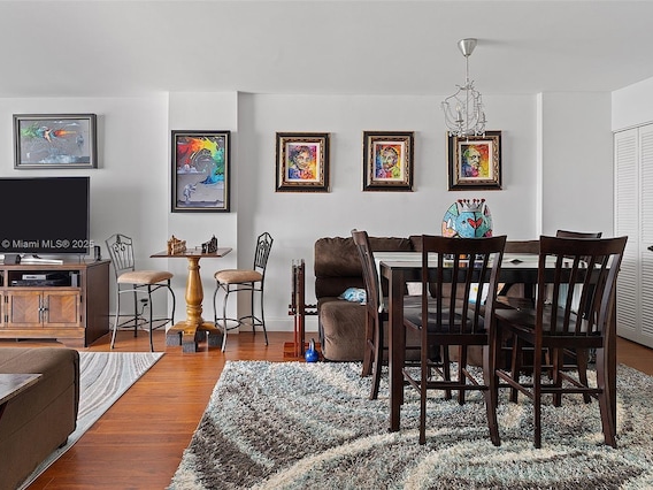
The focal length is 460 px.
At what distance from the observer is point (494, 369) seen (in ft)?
7.45

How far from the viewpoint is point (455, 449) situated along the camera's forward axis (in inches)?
83.8

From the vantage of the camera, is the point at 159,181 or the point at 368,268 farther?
the point at 159,181

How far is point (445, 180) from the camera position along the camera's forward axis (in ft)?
15.7

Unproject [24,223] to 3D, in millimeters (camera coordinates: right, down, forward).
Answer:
(-2889, -204, 4326)

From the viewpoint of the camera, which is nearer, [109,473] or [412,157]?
[109,473]

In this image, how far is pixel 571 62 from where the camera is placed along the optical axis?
3.85 meters

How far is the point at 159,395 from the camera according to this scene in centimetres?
285

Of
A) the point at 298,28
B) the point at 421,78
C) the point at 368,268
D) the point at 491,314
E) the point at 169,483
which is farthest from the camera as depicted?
the point at 421,78

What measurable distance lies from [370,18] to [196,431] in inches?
105

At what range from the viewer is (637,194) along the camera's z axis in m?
4.36

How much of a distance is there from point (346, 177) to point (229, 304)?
1.76 m

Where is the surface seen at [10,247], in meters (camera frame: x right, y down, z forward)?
(-3.03, 0.03, 4.33)

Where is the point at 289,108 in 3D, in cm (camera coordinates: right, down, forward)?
(-39, -140, 472)

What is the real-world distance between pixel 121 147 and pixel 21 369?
3.39 m

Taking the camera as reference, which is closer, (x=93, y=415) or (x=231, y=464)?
(x=231, y=464)

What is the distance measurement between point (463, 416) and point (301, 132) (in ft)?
10.5

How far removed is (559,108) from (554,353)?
119 inches

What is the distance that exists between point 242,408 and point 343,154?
293 cm

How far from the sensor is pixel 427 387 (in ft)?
7.16

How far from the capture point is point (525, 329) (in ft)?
7.46

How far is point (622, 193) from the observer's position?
459cm

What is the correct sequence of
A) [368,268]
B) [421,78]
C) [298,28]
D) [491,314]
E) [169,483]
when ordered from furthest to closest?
1. [421,78]
2. [298,28]
3. [368,268]
4. [491,314]
5. [169,483]
